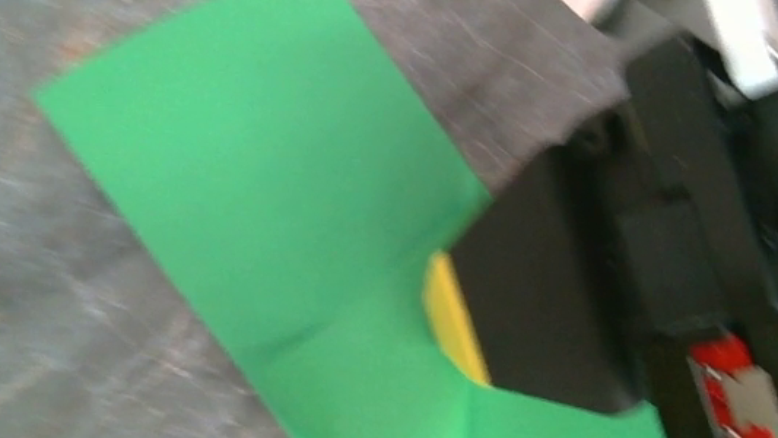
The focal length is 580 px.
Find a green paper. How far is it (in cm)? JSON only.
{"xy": [253, 132], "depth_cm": 17.3}
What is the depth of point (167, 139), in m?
0.167
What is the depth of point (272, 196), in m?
0.172
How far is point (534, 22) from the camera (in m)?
0.203
